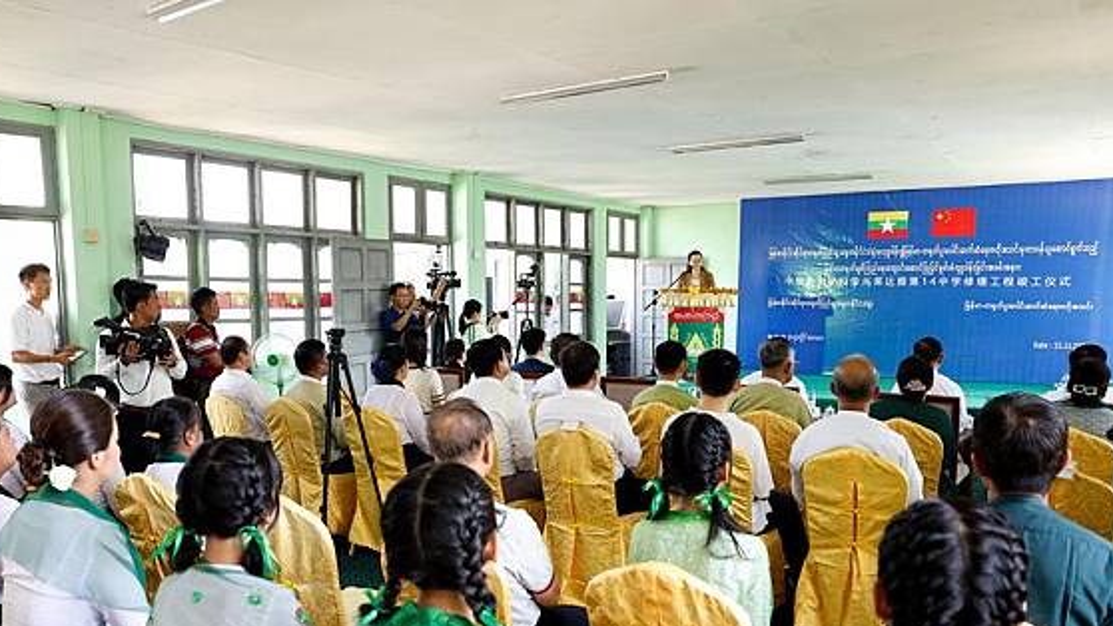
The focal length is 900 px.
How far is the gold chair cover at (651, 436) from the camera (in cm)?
419.5
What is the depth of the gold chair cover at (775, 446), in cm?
408.6
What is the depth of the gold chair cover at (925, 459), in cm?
385.7
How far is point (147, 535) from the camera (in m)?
2.740
